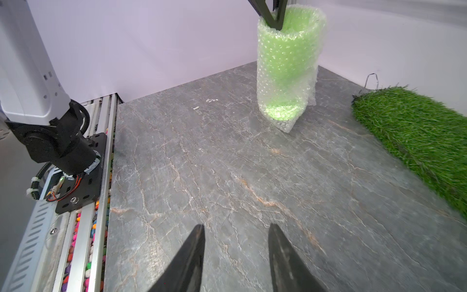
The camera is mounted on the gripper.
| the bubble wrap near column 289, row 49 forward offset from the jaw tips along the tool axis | 171 millimetres |
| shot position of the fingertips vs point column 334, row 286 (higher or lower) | higher |
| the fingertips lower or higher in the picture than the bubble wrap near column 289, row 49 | lower |
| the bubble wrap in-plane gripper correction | 67 millimetres to the right, 93 millimetres up |
